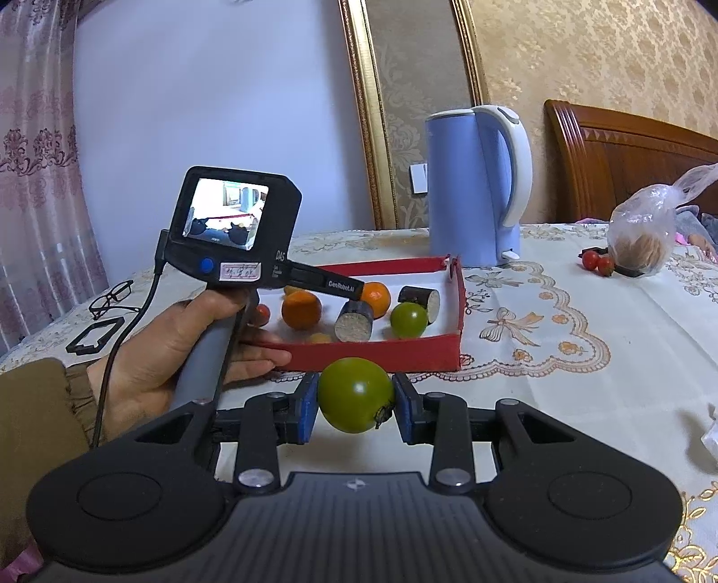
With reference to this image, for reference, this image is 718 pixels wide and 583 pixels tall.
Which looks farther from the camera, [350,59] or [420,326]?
[350,59]

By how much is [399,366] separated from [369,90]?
35.37 inches

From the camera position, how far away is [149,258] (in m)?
1.201

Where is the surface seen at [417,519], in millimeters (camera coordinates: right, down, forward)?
(10, 36, 46)

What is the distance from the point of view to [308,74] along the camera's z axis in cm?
93.1

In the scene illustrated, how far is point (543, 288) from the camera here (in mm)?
363

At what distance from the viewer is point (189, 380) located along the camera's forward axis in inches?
8.19

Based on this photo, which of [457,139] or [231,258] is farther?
[457,139]

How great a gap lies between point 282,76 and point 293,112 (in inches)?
5.78

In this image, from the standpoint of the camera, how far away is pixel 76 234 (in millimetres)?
1084

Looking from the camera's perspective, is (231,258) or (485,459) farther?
(231,258)

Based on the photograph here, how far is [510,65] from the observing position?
0.832 m

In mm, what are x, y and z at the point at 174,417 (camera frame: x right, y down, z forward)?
(-50, 32, 78)

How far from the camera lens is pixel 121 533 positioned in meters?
0.034

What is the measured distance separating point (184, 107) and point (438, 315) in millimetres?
1211

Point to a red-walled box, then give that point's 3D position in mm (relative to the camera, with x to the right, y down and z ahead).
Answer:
[431,264], at (94, -45, 414)

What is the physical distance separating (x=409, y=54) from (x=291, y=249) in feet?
2.352

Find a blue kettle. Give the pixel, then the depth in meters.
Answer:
[475, 188], 0.427 meters

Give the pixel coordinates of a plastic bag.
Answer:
(646, 228)

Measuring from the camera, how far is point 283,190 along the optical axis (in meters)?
0.205

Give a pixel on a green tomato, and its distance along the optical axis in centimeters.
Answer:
[356,394], 12.0 centimeters
